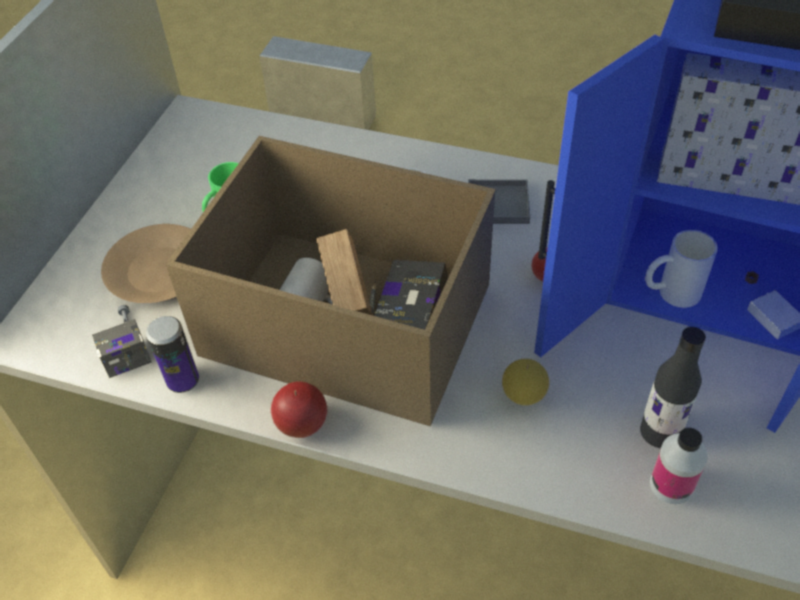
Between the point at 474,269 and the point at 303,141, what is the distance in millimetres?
587

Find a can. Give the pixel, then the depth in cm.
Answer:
(172, 354), 133.5 cm

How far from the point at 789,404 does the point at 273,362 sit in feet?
2.468

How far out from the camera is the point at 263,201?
1.527m

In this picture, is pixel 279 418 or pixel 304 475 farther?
pixel 304 475

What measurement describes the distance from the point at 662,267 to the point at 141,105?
1041mm

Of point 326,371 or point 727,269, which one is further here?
point 727,269

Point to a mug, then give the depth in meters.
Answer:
(684, 271), 1.415 meters

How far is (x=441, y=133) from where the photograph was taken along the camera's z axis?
10.296 feet

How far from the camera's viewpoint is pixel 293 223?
1.591 meters

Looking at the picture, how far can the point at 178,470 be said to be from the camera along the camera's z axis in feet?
7.590

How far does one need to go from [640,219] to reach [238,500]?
1.233 metres

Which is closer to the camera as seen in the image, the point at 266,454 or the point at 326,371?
the point at 326,371

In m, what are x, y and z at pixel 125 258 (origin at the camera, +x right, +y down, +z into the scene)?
(-0.484, -0.073, 1.593)

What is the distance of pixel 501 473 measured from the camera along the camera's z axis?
1303 millimetres

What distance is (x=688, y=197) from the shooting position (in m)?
1.284

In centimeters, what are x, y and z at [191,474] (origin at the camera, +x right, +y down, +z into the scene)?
(-53.2, 44.5, 230.5)

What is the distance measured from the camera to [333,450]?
4.388 ft

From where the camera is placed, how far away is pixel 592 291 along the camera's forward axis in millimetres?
1423
